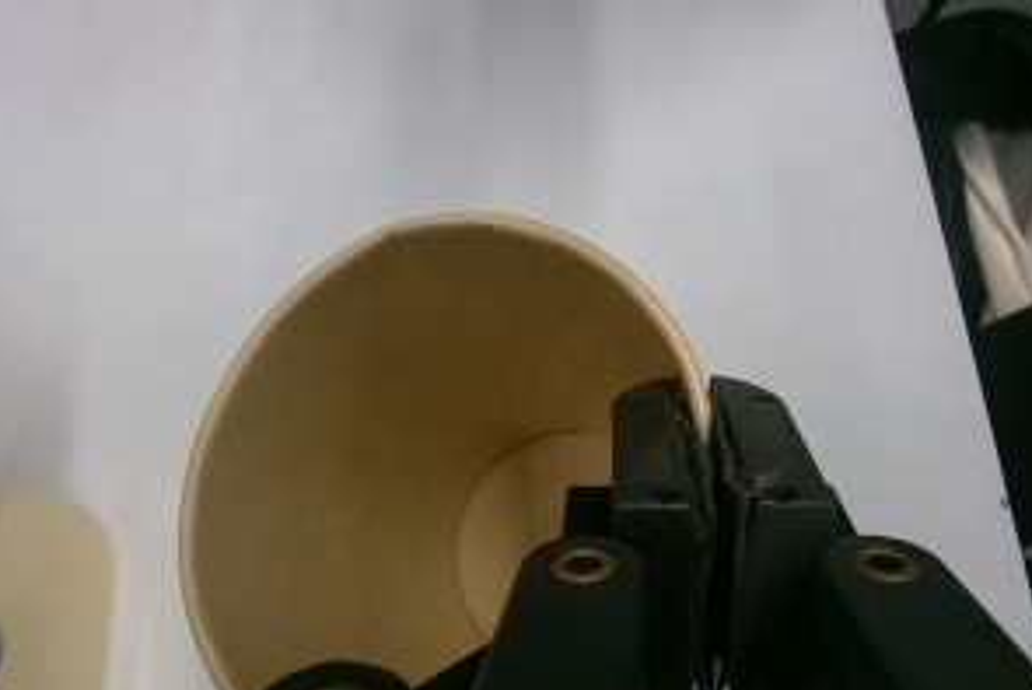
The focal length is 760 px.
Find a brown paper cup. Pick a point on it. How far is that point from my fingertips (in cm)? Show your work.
Where the fingertips would meet: pixel (684, 471), depth: about 11.4 cm
Brown paper cup: pixel (404, 429), depth: about 17.7 cm
Forward = object depth - fingertip depth = 17.7 - 11.4 = 6.3 cm
Right of the fingertips: about -6.0 cm
Down from the fingertips: about -0.6 cm
Total distance = sqrt(forward^2 + right^2 + down^2) = sqrt(6.3^2 + (-6.0)^2 + (-0.6)^2) = 8.7 cm
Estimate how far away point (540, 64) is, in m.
0.276
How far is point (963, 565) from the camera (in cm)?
21.5
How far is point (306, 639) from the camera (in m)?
0.138
